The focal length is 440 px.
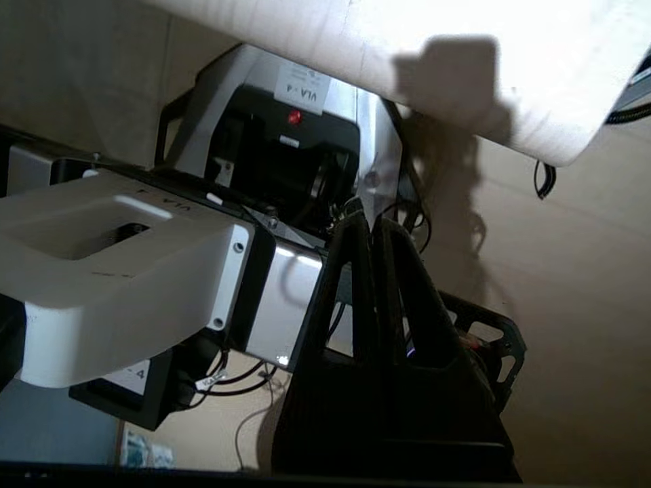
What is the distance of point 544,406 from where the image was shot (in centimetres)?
121.6

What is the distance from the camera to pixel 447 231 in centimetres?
108.3

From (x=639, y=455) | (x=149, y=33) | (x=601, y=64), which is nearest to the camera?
(x=601, y=64)

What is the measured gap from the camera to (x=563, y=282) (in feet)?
3.522

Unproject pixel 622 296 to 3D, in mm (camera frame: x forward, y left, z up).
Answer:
(1060, -726, -128)

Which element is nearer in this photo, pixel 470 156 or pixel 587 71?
pixel 587 71

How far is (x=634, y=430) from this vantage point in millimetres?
1181

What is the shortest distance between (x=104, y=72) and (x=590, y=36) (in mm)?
1047

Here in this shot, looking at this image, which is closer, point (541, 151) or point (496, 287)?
point (541, 151)

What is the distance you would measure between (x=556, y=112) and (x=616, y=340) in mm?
1030

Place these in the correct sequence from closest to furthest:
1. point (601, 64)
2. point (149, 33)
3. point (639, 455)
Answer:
point (601, 64) → point (149, 33) → point (639, 455)

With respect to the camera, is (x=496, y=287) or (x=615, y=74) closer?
(x=615, y=74)

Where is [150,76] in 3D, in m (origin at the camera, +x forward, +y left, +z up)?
(1.025, 0.411, 0.393)

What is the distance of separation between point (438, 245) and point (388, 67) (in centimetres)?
81.7

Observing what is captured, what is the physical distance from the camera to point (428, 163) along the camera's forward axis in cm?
103.1

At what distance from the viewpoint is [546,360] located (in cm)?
116.3

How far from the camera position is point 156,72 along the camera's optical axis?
3.337ft

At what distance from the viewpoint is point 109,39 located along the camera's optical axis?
992 millimetres

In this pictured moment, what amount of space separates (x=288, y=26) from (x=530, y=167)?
2.670 ft

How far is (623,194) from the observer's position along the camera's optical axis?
0.971 m

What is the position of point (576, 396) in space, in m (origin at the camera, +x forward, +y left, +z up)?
(1.181, -0.683, -0.415)

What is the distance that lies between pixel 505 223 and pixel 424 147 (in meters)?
0.268

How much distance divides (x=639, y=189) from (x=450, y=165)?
16.32 inches
